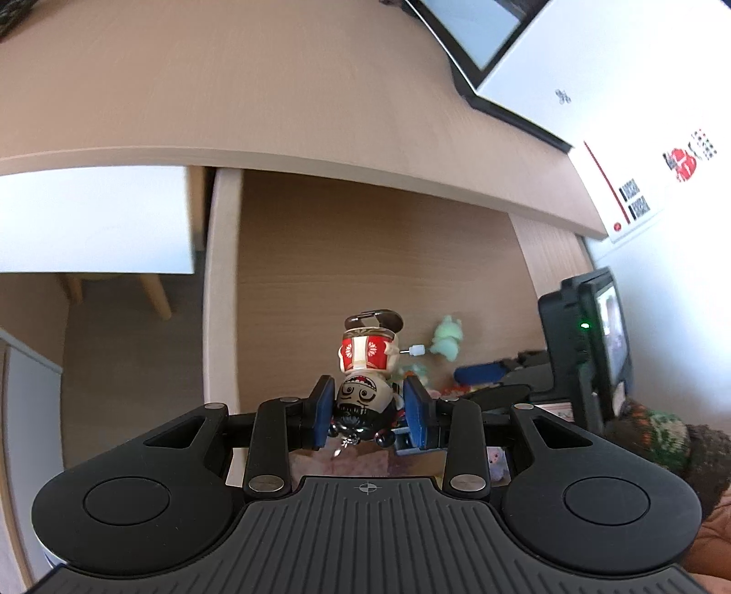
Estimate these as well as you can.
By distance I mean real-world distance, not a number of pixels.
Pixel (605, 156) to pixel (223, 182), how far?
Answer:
About 18 in.
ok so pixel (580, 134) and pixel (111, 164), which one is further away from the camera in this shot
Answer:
I'd go with pixel (580, 134).
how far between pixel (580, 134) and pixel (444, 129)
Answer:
Approximately 9 in.
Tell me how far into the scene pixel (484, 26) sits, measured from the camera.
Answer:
Looks like 11 in.
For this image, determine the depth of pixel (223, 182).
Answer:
Somewhere near 8 in.
